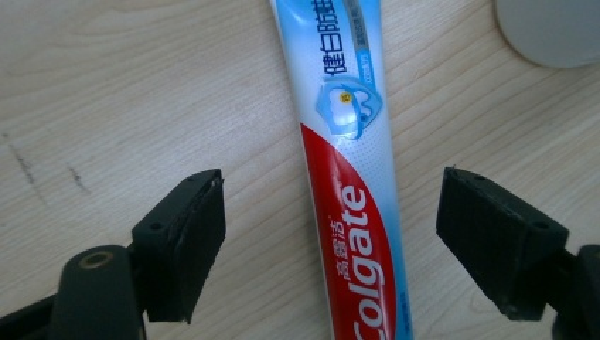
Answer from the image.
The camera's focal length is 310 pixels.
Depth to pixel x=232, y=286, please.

16.3 cm

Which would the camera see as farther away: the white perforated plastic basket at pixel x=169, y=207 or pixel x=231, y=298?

I don't see any white perforated plastic basket in this image.

